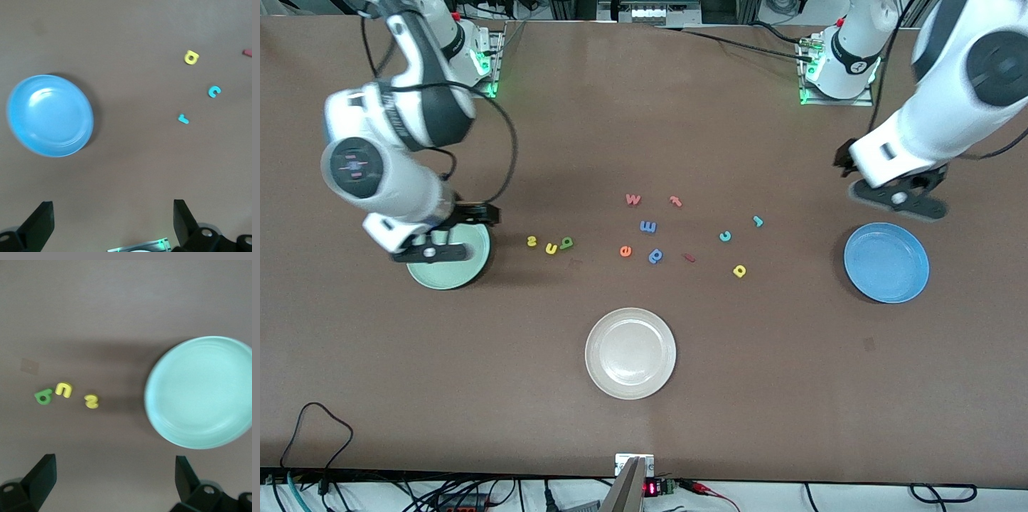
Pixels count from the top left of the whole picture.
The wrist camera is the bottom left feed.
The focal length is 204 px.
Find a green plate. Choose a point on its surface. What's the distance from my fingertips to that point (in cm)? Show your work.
Where the fingertips would meet: at (117, 460), depth: about 16.4 cm
Green plate: at (207, 392), depth: about 35.3 cm
Ahead = object depth - fingertip depth = 35.3 - 16.4 = 18.9 cm
Right of the fingertips: about 14.3 cm
Down from the fingertips: about -5.1 cm
Total distance = sqrt(ahead^2 + right^2 + down^2) = sqrt(18.9^2 + 14.3^2 + (-5.1)^2) = 24.2 cm
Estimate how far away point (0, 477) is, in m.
0.411
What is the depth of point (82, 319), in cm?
31.8
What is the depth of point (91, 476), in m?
0.412
